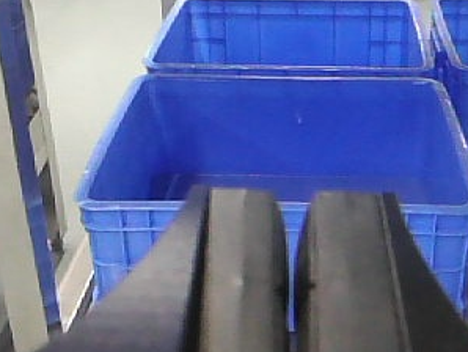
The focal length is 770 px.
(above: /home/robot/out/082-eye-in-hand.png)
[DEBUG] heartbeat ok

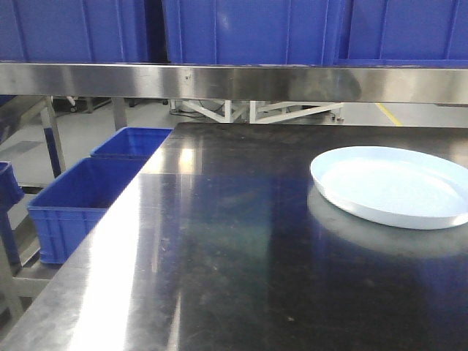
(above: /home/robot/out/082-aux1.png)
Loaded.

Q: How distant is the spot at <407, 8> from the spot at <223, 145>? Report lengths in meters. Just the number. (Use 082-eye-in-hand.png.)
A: 0.381
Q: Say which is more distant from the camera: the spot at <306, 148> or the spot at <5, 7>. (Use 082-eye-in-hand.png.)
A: spot at <306, 148>
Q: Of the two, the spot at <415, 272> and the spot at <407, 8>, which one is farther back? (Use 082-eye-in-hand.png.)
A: spot at <407, 8>
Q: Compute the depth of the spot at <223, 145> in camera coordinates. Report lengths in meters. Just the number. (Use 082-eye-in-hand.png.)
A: 1.041
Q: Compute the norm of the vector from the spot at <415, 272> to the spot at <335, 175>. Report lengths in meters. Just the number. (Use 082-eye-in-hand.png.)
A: 0.949
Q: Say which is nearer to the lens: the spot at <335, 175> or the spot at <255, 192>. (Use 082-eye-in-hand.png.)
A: spot at <255, 192>
